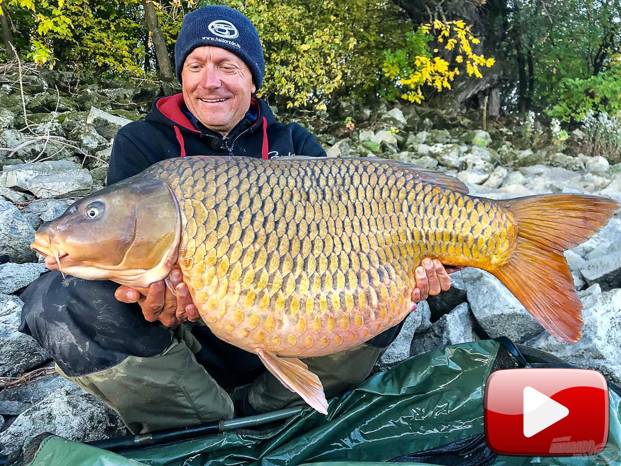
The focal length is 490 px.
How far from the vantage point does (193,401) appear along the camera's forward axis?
4.42 ft

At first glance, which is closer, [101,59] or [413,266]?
[413,266]

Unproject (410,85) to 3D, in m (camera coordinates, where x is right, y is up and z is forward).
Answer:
(1.19, 1.74, 5.83)

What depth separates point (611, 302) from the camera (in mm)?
1762

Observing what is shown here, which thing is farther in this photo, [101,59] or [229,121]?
[101,59]

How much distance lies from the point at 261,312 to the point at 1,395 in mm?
1055

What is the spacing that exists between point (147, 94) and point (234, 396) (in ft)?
18.4

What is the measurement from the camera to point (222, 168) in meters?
1.12

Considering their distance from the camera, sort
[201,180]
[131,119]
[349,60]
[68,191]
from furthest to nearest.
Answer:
[349,60] > [131,119] > [68,191] > [201,180]

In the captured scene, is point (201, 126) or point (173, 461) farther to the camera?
point (201, 126)

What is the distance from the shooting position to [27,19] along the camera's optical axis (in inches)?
311

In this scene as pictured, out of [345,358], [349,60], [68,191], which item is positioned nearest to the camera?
[345,358]

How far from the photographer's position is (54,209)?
2594 millimetres

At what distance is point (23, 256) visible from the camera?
2.29 m

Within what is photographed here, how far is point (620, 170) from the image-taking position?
4777 mm

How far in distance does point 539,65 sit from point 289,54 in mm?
3351

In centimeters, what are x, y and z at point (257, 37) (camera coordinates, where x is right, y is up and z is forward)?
(-19, 71, 180)

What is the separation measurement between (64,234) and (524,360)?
1.29 m

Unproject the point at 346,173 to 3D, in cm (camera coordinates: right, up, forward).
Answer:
(9, 14, 118)

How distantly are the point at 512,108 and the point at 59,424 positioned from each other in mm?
6622

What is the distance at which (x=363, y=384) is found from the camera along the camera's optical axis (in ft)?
5.07

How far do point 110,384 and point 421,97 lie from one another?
556 cm

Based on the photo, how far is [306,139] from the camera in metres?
1.82
